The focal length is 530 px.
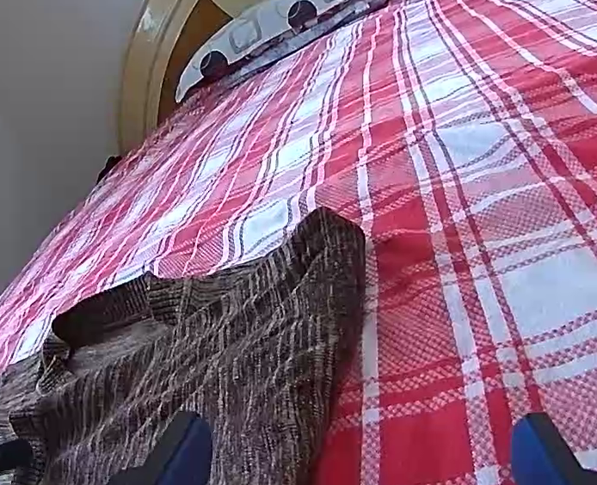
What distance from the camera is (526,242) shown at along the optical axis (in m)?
0.216

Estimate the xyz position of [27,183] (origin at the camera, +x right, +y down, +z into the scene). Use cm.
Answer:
(-120.3, -27.5, 211.1)

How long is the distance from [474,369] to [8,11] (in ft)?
7.610

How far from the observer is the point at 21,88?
6.548ft

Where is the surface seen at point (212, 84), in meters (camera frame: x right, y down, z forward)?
(-0.247, -0.441, 1.423)

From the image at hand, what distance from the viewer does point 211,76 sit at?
4.561 ft

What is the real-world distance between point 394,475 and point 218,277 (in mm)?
214

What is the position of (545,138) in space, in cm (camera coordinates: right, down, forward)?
(14.3, -6.3, 28.1)

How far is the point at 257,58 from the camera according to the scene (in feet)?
4.444

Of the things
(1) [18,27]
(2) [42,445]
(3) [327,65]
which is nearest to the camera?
(2) [42,445]

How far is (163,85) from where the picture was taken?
182.2 cm

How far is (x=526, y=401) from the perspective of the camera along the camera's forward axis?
14.7 cm

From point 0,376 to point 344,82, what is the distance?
542 mm

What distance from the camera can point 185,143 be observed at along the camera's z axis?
1105 millimetres

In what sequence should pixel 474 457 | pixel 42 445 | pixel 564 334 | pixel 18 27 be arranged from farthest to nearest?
pixel 18 27, pixel 42 445, pixel 564 334, pixel 474 457

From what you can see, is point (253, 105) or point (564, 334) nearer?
point (564, 334)

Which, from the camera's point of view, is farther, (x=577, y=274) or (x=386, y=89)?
(x=386, y=89)

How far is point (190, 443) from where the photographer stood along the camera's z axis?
0.105 meters

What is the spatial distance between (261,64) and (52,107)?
1164 mm

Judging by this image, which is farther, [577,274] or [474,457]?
[577,274]

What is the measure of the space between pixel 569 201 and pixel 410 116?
0.752 feet

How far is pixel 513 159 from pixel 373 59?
1.555ft

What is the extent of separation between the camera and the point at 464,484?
134 millimetres
